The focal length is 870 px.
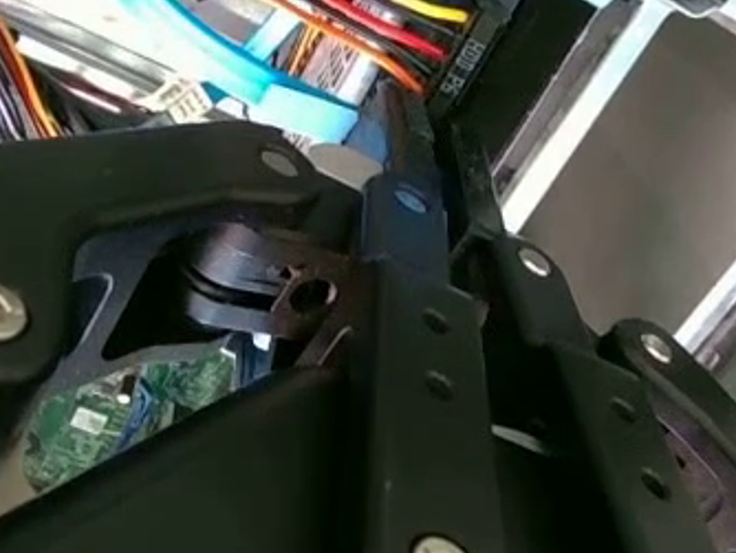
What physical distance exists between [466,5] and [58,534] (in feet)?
0.382

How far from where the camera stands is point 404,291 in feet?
0.319

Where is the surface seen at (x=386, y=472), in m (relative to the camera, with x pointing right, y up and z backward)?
(0.001, -0.016, -0.072)

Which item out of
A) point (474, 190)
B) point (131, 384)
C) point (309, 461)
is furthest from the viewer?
point (131, 384)

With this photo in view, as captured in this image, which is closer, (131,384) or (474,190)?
(474,190)

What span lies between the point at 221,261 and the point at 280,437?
0.034 meters

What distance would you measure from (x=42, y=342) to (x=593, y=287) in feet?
0.666

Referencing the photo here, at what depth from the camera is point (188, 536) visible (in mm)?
68

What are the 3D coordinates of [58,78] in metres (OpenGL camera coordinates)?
(-0.109, 0.070, -0.300)

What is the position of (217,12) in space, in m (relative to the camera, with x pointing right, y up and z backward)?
(-0.052, 0.091, -0.293)

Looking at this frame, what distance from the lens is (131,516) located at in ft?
0.221

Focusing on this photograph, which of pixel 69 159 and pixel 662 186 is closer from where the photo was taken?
pixel 69 159

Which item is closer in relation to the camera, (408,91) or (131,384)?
(408,91)

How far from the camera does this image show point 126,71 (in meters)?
0.304

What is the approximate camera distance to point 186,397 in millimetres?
352

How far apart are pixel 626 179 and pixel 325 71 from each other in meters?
0.103

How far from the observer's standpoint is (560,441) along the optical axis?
9.3 centimetres

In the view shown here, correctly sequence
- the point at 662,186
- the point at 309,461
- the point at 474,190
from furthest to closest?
the point at 662,186
the point at 474,190
the point at 309,461

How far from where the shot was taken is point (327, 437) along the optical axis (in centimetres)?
8.4

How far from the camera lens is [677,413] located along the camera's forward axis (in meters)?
0.110

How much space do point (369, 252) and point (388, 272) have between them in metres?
0.011

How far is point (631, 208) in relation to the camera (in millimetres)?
247
